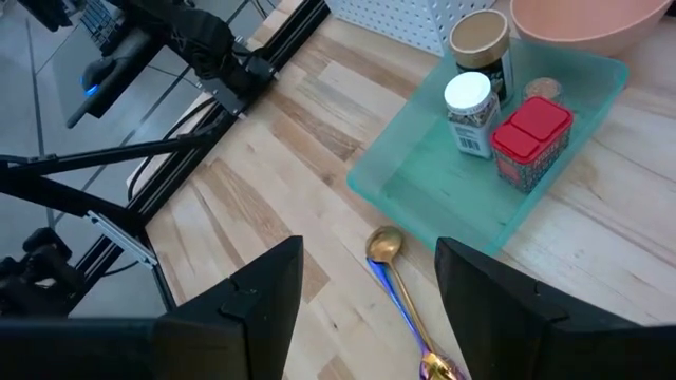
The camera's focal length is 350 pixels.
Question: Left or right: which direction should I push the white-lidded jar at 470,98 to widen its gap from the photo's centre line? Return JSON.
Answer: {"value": "right"}

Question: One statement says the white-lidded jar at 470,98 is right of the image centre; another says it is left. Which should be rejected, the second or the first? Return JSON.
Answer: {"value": "the second"}

